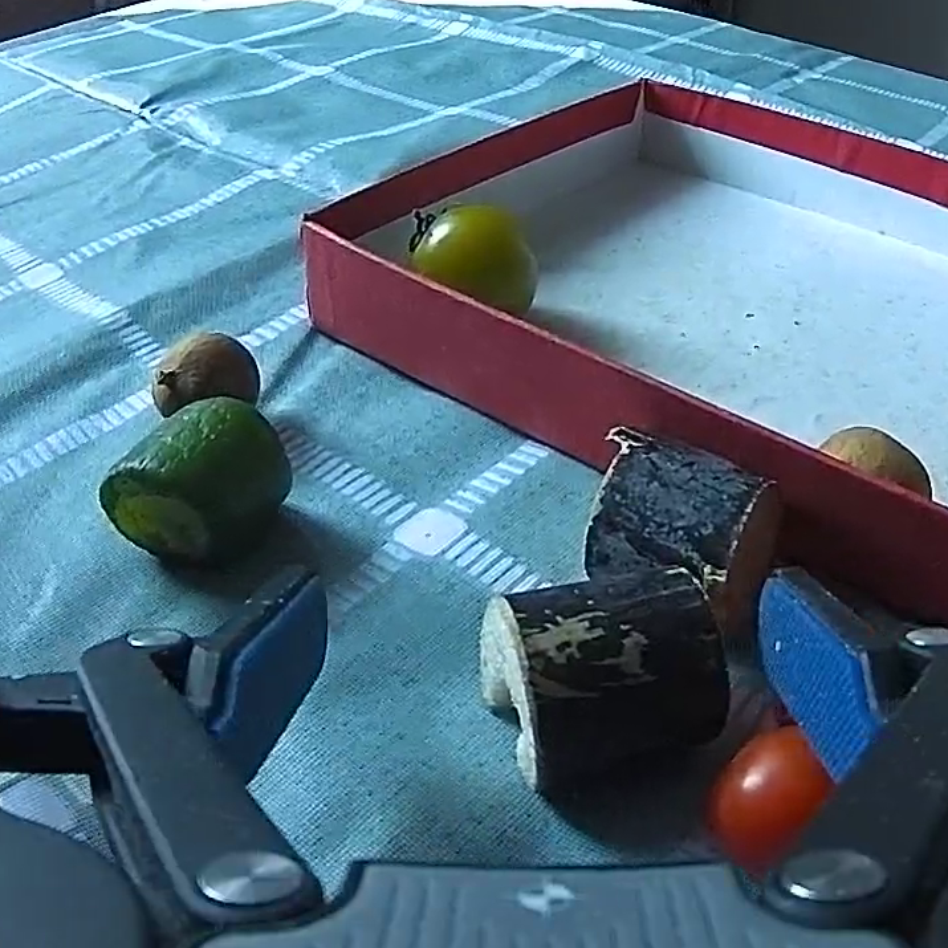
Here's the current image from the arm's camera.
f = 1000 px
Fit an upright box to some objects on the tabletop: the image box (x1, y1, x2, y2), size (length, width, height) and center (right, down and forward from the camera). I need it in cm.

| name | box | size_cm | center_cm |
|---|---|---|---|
| dark brown cylindrical chunk | [480, 569, 729, 794] | [3.5, 2.6, 3.2] | [2.1, 3.9, 16.4] |

